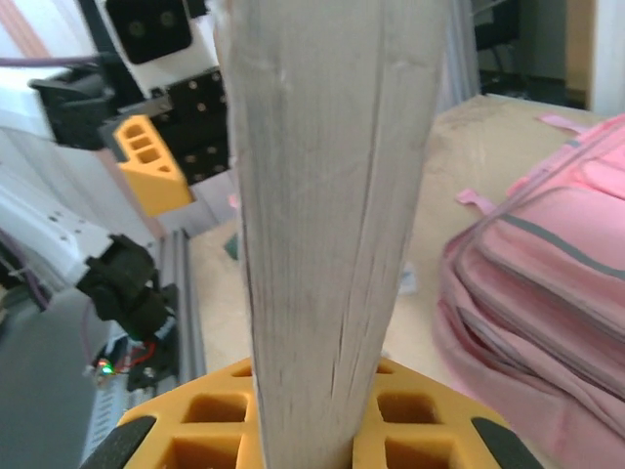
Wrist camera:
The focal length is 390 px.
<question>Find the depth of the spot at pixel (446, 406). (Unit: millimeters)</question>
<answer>roughly 65 mm</answer>
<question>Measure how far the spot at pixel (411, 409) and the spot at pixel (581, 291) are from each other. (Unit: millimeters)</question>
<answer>roughly 293 mm</answer>
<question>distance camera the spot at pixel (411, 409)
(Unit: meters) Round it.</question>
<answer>roughly 0.07 m</answer>
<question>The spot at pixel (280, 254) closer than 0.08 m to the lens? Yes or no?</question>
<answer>yes</answer>
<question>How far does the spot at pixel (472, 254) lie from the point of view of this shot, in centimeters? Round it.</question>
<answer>roughly 40 cm</answer>
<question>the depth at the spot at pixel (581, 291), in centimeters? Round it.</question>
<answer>roughly 29 cm</answer>
